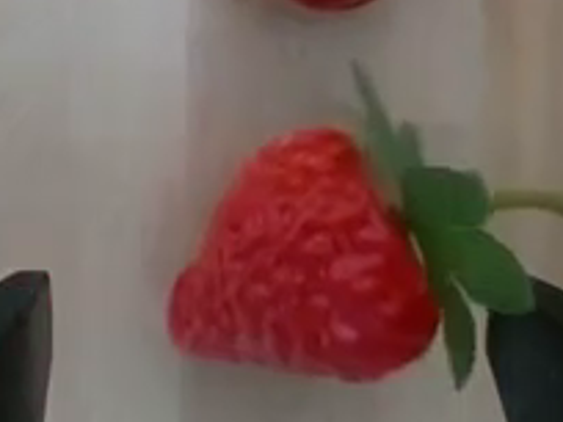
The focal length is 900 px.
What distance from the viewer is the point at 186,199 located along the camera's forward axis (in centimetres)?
12.5

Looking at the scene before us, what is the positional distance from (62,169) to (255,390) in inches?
1.66

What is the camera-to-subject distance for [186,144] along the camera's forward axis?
0.406 feet

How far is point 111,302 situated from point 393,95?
50 millimetres

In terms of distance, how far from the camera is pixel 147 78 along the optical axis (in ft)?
0.398

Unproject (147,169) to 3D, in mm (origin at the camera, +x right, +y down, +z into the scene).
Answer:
(-19, -6, 122)

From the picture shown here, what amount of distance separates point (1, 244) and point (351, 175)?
0.158 ft

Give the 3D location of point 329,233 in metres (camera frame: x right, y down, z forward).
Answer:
(0.005, 0.002, 0.102)

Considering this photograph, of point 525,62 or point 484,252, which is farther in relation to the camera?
point 525,62

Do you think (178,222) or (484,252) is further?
(178,222)

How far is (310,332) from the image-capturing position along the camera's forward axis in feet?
0.341

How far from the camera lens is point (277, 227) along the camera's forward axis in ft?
0.340

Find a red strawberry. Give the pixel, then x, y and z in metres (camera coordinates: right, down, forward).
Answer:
(302, 257), at (0.002, 0.005, 0.102)

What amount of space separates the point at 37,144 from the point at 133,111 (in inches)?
0.55

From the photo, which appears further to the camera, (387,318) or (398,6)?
(398,6)

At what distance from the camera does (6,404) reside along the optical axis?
0.086 metres

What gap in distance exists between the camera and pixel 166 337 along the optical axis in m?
0.126

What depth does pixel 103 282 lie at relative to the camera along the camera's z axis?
12.2 centimetres
